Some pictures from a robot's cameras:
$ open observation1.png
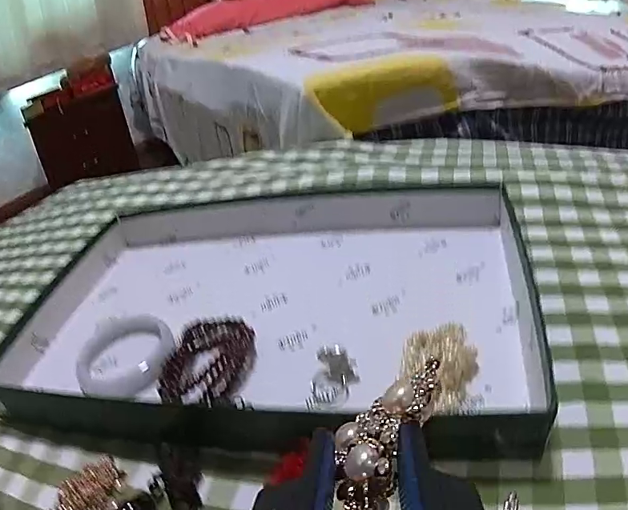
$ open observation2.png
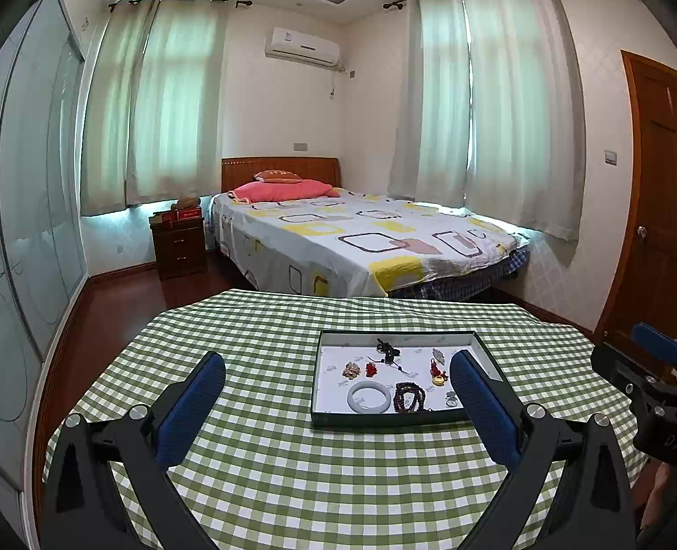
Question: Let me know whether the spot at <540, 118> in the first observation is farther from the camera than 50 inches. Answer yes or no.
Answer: no

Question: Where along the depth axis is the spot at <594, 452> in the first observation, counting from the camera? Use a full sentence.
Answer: Relative to the camera, the spot at <594, 452> in the first observation sits at a depth of 7.1 inches.

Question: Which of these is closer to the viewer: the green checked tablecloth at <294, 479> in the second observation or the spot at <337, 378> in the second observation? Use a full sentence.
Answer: Looking at the green checked tablecloth at <294, 479> in the second observation and the spot at <337, 378> in the second observation, what sits nearer the lens is the green checked tablecloth at <294, 479> in the second observation.

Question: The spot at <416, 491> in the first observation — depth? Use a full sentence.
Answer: Along the camera's viewing axis, the spot at <416, 491> in the first observation is 3.3 inches out.

